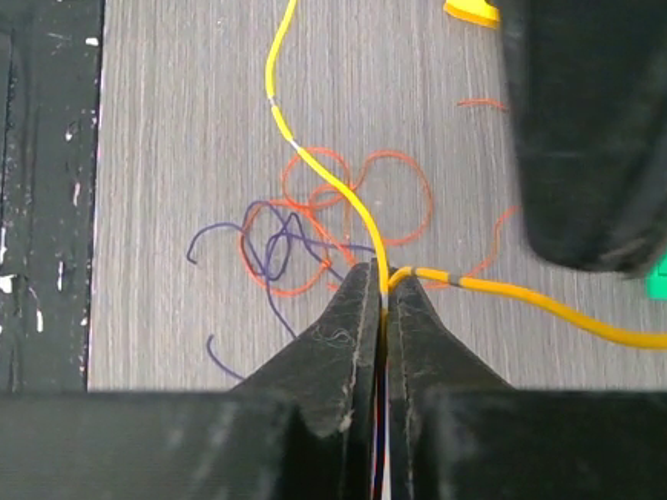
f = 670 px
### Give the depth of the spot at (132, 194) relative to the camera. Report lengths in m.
approximately 0.471 m

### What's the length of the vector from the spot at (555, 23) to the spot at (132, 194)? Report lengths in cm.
approximately 44.2 cm

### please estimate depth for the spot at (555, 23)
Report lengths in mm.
approximately 59 mm

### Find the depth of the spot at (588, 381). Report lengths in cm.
approximately 45.1 cm

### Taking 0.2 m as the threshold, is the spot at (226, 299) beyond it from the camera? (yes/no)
yes

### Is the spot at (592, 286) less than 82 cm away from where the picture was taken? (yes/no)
yes

